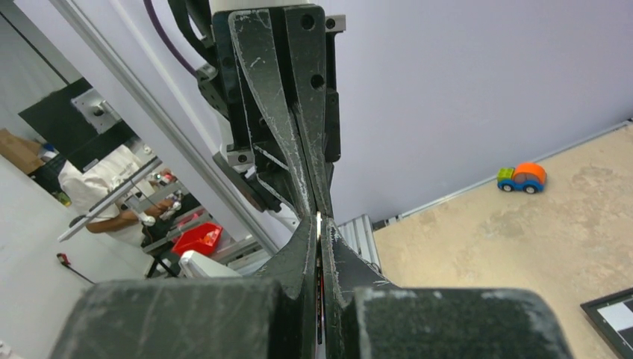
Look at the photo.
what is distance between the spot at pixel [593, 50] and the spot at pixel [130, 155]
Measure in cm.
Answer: 197.0 cm
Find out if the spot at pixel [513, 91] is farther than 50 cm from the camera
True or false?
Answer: true
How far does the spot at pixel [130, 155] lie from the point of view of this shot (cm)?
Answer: 176.5 cm
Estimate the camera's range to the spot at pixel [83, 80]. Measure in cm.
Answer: 97.1 cm
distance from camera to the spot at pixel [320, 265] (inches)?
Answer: 3.8 in
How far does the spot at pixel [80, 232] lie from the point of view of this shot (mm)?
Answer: 2578 mm
